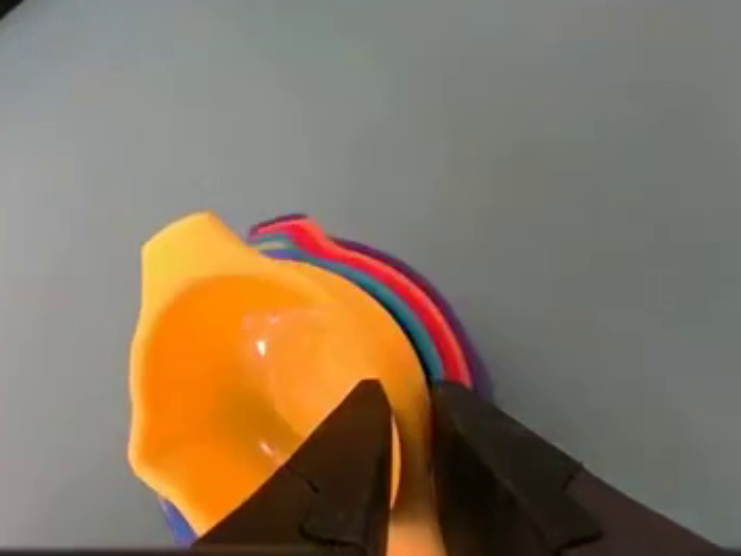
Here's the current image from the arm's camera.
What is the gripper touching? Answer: The orange cup's rim
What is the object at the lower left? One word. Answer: Cup
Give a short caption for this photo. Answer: Gripper at a colorful nested stack
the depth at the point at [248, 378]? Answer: 12.4cm
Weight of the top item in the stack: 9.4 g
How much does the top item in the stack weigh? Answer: 9.4 g
